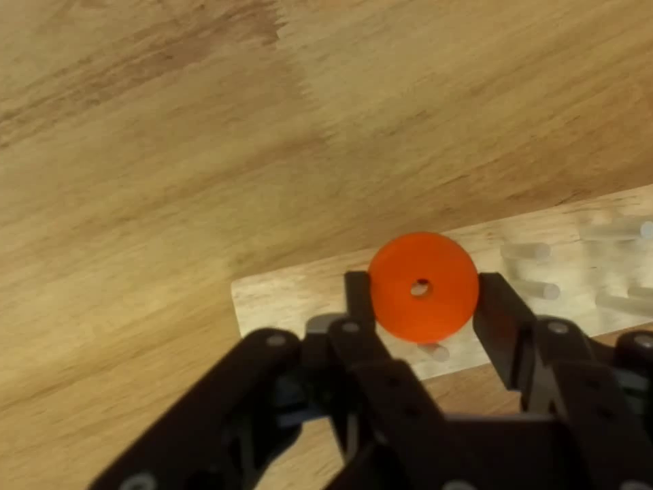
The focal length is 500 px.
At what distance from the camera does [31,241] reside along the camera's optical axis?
192 millimetres

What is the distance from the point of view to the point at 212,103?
19.9 centimetres

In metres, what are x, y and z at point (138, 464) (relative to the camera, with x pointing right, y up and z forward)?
(-0.031, -0.036, 0.082)

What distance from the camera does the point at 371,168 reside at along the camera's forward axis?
20.4cm

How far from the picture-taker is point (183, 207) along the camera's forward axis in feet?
0.65

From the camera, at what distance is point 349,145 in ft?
0.67

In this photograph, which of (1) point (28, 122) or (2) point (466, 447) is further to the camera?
(1) point (28, 122)

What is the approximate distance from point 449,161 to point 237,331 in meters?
0.11

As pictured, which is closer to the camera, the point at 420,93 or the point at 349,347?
the point at 349,347

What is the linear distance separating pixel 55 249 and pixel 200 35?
101 mm

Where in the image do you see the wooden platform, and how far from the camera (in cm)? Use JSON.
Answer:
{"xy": [288, 294], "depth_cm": 19.8}

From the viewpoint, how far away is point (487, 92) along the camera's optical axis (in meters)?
0.21

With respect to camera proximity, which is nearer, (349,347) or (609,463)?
(609,463)

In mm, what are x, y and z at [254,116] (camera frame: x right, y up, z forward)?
(-29, 51, 200)

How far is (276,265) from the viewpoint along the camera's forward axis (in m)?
0.20

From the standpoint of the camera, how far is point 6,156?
0.19 meters

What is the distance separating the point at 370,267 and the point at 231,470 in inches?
3.54

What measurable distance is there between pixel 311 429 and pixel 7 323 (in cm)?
12.3
